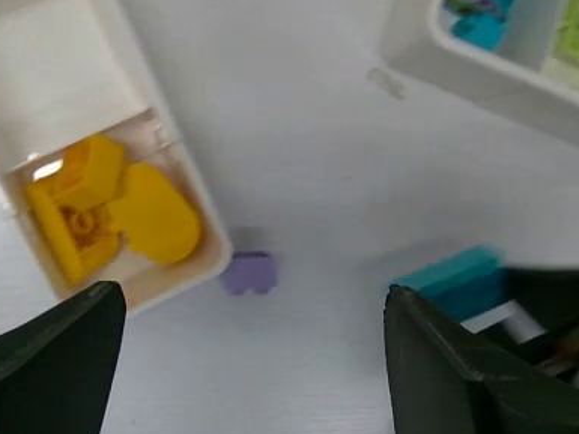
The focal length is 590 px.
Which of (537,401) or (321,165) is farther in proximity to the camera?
(321,165)

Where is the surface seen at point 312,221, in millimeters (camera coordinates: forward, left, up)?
(398, -15, -3)

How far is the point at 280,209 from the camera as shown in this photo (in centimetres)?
39.2

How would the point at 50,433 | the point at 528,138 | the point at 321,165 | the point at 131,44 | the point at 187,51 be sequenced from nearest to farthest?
the point at 50,433, the point at 131,44, the point at 187,51, the point at 321,165, the point at 528,138

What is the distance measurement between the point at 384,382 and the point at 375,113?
18.9 cm

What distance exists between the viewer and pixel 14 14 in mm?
339

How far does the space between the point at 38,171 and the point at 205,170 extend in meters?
0.10

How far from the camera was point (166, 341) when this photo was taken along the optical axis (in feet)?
1.24

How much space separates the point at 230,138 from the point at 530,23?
205 mm

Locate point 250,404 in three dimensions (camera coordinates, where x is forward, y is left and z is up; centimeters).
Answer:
(39.5, 2.7, -12.7)

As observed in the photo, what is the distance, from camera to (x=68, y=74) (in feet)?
1.15

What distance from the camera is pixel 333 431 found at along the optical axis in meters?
0.41

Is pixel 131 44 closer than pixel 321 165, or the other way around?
pixel 131 44

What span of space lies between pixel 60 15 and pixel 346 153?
7.78 inches

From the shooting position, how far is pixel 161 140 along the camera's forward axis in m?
0.36

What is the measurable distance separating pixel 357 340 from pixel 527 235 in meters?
0.15

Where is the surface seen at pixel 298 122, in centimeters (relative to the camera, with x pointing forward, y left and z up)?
(39.1, -0.6, 6.2)

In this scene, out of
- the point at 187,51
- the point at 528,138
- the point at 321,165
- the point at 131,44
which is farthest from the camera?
the point at 528,138

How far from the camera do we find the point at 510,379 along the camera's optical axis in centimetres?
8.6

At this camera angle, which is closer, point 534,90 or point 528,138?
point 534,90

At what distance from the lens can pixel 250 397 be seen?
15.54 inches

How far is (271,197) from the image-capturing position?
0.39 meters

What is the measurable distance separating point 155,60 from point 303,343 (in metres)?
0.21
